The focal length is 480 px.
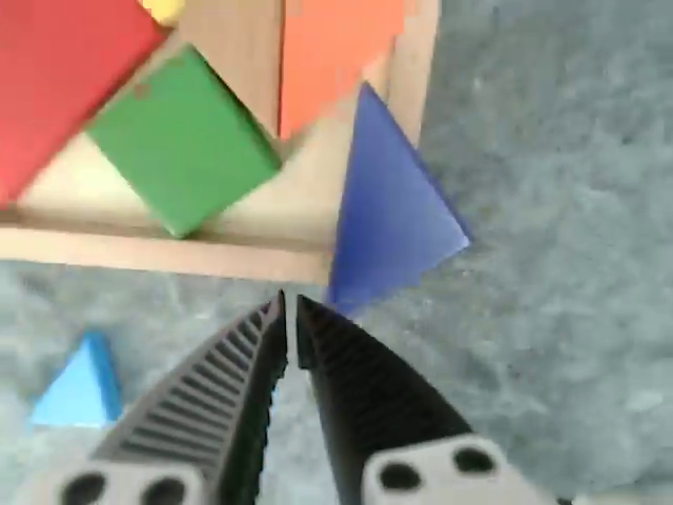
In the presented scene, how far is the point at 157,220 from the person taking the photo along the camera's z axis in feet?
0.426

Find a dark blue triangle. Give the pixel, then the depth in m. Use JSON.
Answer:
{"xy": [389, 210], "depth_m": 0.112}

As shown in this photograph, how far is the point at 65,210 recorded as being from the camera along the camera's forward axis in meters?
0.128

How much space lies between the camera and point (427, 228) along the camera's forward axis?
0.370ft

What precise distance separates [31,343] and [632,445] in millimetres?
201

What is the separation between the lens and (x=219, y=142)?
0.113 metres

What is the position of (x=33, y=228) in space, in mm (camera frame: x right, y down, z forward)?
(-76, -5, 125)

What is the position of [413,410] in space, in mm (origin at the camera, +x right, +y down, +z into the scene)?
(16, 29, 85)

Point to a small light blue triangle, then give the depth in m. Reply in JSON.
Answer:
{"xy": [79, 384], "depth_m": 0.147}

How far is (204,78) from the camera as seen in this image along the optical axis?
0.353 feet

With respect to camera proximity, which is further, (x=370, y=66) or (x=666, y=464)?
(x=666, y=464)

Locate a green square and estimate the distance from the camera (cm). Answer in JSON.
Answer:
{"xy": [184, 138], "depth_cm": 11.3}

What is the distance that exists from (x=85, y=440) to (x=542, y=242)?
161 millimetres

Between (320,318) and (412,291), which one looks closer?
(320,318)

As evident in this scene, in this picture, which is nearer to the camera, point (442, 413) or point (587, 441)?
point (442, 413)

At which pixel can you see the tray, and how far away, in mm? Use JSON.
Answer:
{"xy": [159, 256], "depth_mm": 128}

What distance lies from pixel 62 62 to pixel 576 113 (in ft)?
0.401

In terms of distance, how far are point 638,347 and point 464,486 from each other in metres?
0.116

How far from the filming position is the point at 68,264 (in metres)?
0.135

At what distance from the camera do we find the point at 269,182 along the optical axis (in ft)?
0.409

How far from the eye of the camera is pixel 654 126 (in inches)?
4.75
